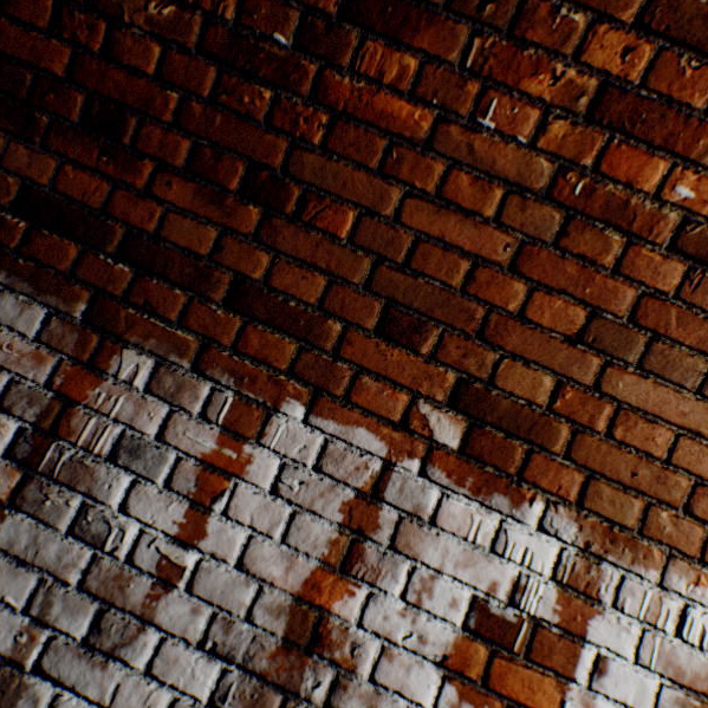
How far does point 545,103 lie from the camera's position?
0.90 metres

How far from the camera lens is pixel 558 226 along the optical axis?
94 cm

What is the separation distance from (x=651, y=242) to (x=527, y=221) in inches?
11.5

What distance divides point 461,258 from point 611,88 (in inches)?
19.0

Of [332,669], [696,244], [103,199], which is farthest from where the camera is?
[103,199]

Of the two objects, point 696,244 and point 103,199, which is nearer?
point 696,244

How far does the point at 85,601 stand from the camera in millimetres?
846

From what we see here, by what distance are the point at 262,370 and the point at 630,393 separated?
36.2 inches

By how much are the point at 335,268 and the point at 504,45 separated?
630 millimetres

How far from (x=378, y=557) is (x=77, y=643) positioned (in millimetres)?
708

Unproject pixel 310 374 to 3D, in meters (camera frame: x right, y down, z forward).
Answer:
(-0.11, 0.05, 0.96)

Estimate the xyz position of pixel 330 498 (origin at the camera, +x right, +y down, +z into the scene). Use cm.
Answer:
(-6, 35, 92)

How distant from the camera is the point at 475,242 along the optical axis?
96 centimetres

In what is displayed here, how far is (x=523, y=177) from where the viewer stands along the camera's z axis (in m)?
0.93

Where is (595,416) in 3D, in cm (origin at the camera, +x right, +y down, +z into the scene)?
(60, 16, 95)

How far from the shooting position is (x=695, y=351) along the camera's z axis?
0.94 meters

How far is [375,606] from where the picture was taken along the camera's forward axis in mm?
875

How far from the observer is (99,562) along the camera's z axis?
2.83 ft

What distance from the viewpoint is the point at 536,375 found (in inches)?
37.7

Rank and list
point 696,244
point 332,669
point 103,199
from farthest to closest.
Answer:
point 103,199 → point 696,244 → point 332,669

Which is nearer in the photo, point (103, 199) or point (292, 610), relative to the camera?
point (292, 610)

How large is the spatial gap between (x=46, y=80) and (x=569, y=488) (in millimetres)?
1708

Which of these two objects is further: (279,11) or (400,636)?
(279,11)
